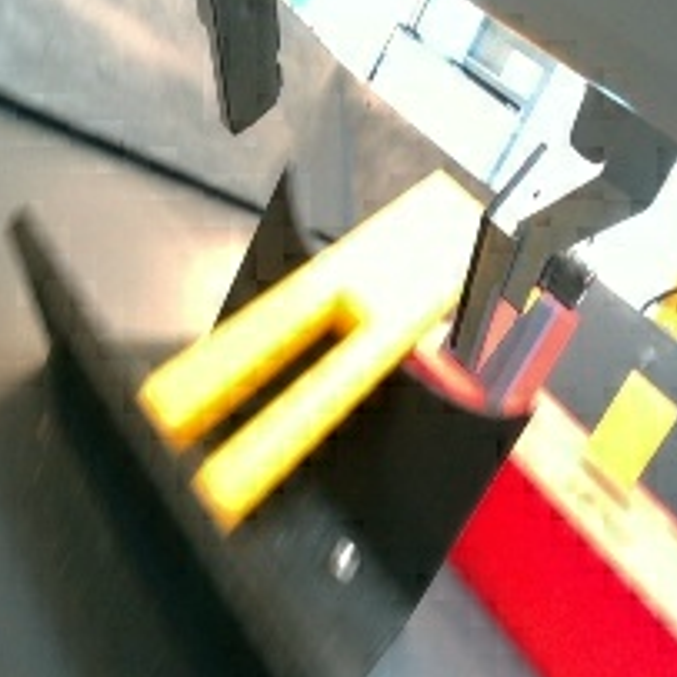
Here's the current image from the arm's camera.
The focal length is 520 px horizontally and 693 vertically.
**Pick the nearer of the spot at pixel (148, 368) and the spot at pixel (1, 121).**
The spot at pixel (148, 368)

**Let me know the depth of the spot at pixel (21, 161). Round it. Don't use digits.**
Twenty-five centimetres

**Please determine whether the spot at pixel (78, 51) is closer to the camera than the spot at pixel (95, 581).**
No

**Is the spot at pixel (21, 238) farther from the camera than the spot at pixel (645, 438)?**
No

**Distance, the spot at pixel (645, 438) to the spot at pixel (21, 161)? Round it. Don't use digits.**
Forty centimetres

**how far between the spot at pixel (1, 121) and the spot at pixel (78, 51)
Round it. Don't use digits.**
Seven centimetres

